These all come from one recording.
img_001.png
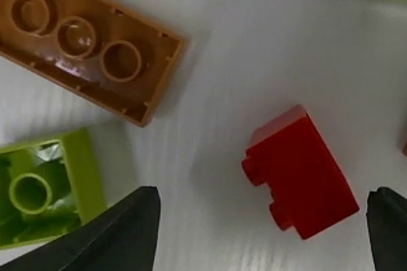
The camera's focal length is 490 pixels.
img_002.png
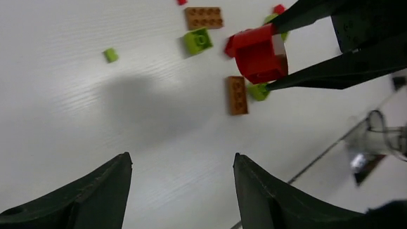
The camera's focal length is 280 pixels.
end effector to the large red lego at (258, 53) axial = 106 millimetres
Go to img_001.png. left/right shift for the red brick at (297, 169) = 11 millimetres right
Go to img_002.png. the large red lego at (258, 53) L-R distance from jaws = 60 millimetres right
